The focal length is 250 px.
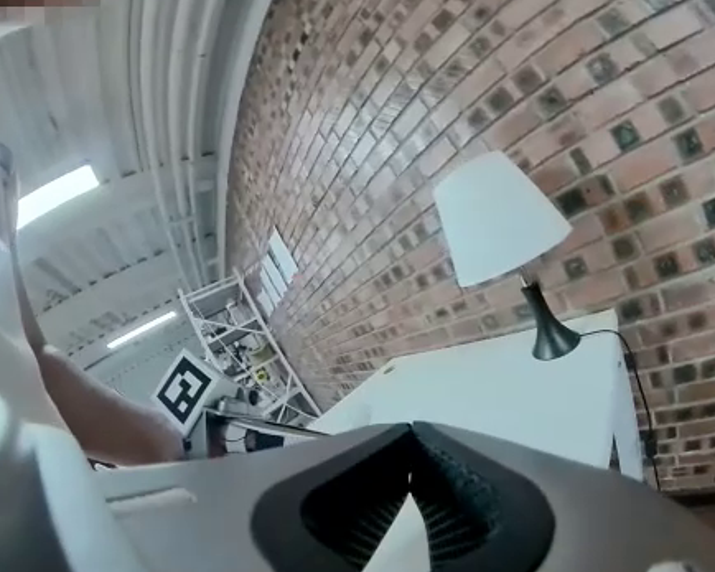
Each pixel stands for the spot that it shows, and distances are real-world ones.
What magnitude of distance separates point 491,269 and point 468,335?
0.401 meters

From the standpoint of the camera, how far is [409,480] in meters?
0.094

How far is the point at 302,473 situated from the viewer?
63 mm

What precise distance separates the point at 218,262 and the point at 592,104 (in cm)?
429.8

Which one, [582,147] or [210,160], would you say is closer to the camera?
[582,147]

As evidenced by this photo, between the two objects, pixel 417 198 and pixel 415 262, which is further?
pixel 415 262

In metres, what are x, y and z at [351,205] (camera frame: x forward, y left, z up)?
(0.853, 0.025, 0.278)

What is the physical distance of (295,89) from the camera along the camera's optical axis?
2.821 ft

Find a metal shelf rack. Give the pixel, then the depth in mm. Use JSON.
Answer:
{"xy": [236, 320], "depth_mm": 2549}

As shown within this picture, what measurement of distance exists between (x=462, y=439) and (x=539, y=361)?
415 millimetres

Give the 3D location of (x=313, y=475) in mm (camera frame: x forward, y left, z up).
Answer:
(62, 15, -54)

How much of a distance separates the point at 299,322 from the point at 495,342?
1428 mm

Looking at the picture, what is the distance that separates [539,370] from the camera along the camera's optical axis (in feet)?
1.131

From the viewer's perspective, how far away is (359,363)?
4.207ft

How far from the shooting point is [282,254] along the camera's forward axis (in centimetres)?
151.0

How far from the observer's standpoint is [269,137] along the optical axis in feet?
3.749

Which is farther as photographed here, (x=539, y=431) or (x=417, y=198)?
(x=417, y=198)

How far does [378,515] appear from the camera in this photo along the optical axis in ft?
0.251
